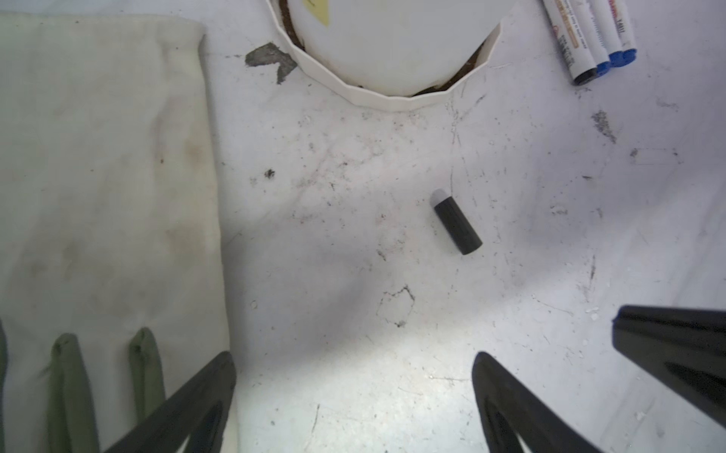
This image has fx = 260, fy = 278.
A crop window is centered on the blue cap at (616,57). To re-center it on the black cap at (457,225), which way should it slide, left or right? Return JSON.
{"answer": "left"}
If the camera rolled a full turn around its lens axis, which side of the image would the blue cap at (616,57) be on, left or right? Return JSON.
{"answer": "right"}
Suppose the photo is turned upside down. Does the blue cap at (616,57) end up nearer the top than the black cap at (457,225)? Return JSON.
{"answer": "no"}
